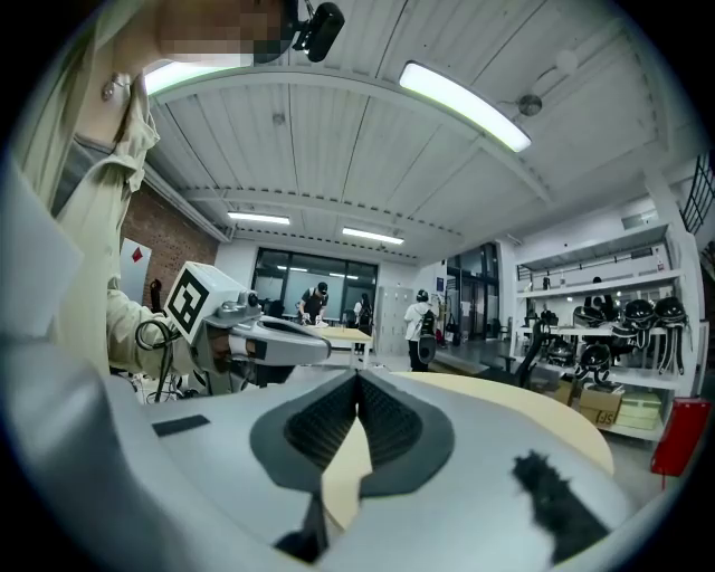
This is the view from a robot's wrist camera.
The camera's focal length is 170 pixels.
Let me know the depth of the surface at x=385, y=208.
approximately 9.2 feet
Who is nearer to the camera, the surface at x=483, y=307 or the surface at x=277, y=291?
the surface at x=277, y=291
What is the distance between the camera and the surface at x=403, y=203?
approximately 8.6 feet
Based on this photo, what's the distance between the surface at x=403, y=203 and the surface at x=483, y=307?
approximately 17.3 feet
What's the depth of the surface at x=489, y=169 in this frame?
approximately 5.0 feet
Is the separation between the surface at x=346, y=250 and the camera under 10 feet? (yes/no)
no
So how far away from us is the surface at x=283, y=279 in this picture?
approximately 14.0 feet
